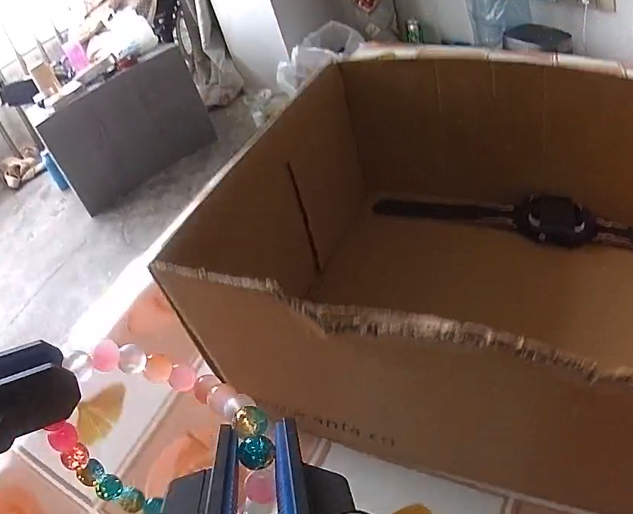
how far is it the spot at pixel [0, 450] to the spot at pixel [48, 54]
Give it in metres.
2.78 m
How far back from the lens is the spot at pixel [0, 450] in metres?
0.10 m
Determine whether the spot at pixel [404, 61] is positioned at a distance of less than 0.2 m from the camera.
no
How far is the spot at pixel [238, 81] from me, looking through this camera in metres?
1.96 m
